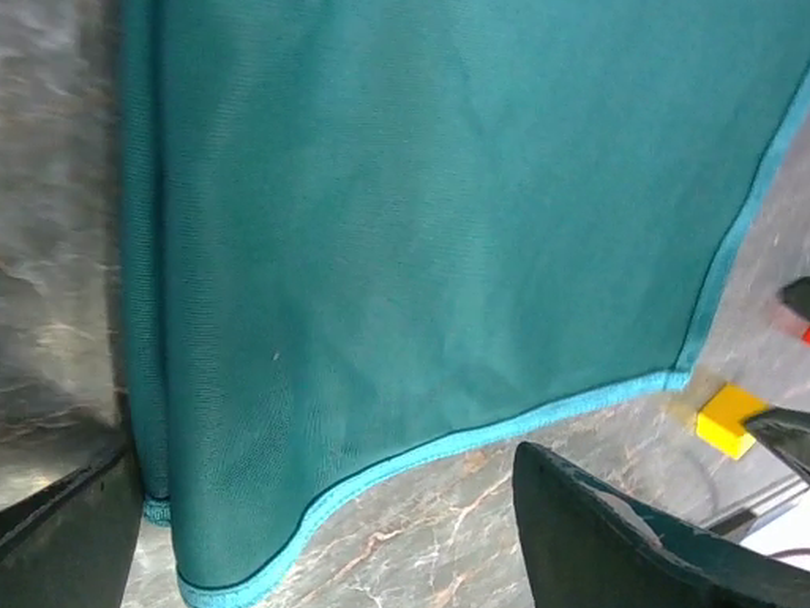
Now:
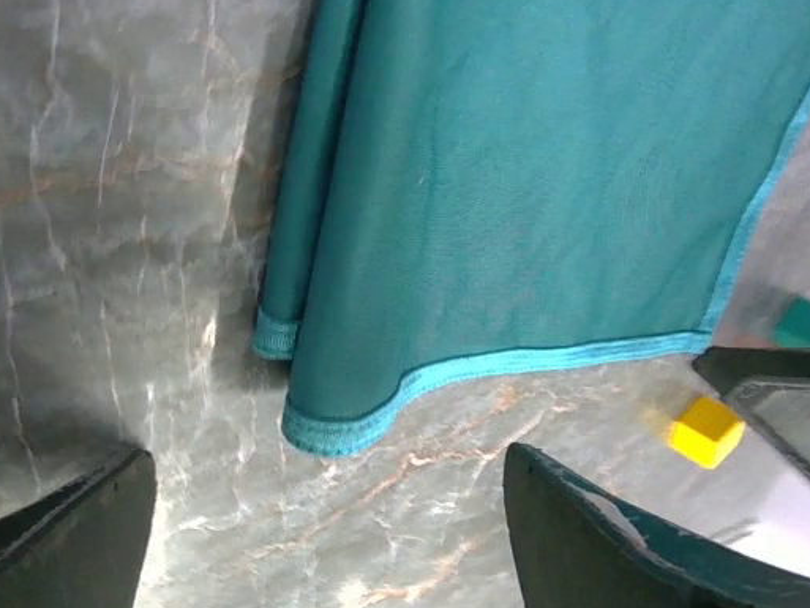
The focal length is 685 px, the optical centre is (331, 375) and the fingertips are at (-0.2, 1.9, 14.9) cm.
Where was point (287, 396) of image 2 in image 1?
[177, 568]
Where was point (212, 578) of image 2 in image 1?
out of view
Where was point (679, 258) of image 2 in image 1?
[645, 300]
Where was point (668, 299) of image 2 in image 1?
[636, 341]
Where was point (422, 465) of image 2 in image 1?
[391, 537]
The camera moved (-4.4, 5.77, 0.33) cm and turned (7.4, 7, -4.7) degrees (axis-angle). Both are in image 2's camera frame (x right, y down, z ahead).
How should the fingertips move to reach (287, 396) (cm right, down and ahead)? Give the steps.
Match in image 1: (177, 568)
Lens distortion: small
Without the rotation = (177, 568) rotated by (-7.4, -7, 4.7) degrees = (56, 659)
Parallax in y = 659 - 396 = 263 px
Pixels from centre = 659 - 375 = 284 px
Depth = (focal length * move down - pixels from centre * move ahead) / parallax = (685 * 5.77 - 284 * 0.33) / 263 = (3952.45 - 93.72) / 263 = 3858.73 / 263 = 14.7 cm
Right of the camera = (x - centre x) * depth / focal length = (287 - 331) * 14.7 / 685 = -0.9 cm
Down from the camera = (y - centre y) * depth / focal length = (396 - 375) * 14.7 / 685 = 0.5 cm
Offset = (right, down, depth) - fingertips = (-0.9, 0.5, 14.7) - (-0.2, 1.9, 14.9) = (-0.7, -1.4, -0.2) cm
Between the fingers? maybe
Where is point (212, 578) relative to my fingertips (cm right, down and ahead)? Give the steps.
Match in image 1: out of view, so can't triangulate
Estimated depth ≈ 18.9 cm
Right of the camera = (x - centre x) * depth / focal length = (212 - 331) * 18.9 / 685 = -3.3 cm
Down from the camera = (y - centre y) * depth / focal length = (578 - 375) * 18.9 / 685 = 5.6 cm
Offset = (right, down, depth) - fingertips = (-3.3, 5.6, 18.9) - (-0.2, 1.9, 14.9) = (-3.1, 3.7, 4.0) cm
Between the fingers? no
